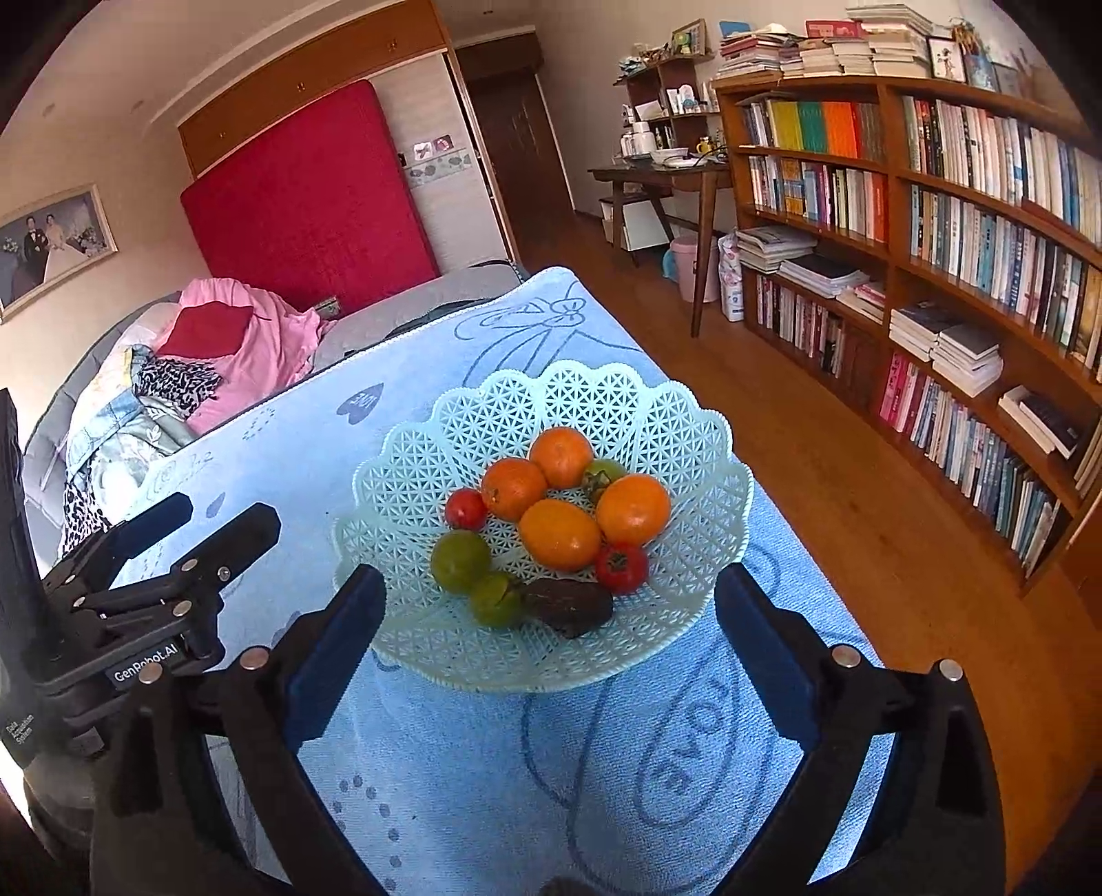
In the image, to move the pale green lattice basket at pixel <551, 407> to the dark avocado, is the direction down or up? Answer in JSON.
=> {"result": "down"}
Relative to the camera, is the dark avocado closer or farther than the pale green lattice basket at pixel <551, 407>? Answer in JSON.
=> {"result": "closer"}
